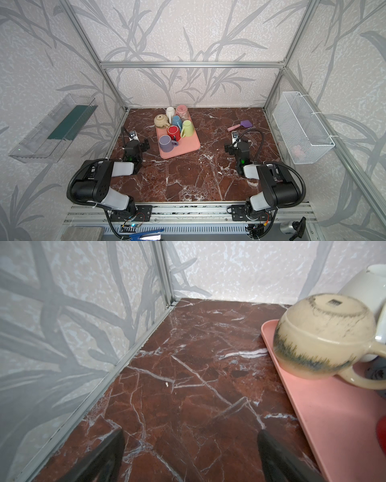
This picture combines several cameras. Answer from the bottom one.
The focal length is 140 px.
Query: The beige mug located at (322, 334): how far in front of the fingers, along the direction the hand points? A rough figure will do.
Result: 3 in.
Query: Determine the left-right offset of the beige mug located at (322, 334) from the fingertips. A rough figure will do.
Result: Right: 6 in.
